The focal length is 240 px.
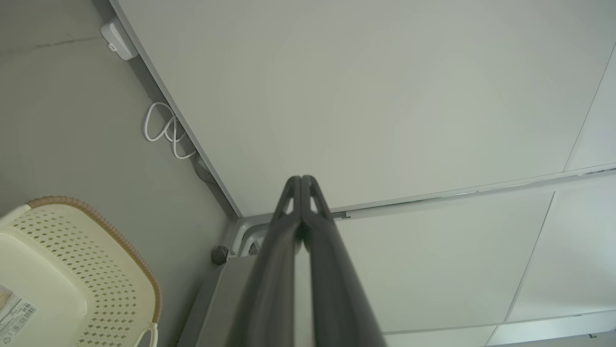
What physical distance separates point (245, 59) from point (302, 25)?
166 mm

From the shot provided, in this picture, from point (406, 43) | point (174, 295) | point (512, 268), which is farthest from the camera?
point (512, 268)

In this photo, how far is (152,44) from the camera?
1.955 feet

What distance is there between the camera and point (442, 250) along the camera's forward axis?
3.249 feet

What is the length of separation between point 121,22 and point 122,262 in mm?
582

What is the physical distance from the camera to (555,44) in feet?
1.796

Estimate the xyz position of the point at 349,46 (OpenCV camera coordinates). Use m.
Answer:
(0.102, -0.295, 0.582)

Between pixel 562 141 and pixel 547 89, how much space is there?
0.665ft

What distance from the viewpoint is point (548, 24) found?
0.526 metres

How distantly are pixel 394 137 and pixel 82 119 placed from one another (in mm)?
790

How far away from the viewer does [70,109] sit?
0.477 meters

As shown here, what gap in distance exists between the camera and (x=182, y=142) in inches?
31.54

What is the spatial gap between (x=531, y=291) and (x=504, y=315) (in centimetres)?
26.8

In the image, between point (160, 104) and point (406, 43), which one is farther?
point (160, 104)

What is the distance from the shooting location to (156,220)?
63.8 cm

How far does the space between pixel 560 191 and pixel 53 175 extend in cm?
140.8

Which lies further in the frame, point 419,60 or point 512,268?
point 512,268

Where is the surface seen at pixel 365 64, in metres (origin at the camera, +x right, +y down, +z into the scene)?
(0.148, -0.260, 0.604)

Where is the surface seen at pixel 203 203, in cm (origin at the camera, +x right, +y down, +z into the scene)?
(-37.5, 13.4, 84.6)

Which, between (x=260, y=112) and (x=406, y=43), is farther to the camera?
(x=260, y=112)

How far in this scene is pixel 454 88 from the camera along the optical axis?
0.626m

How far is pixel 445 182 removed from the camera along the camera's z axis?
0.800 m

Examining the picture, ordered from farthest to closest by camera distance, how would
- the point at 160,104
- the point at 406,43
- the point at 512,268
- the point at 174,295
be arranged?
the point at 512,268, the point at 160,104, the point at 174,295, the point at 406,43
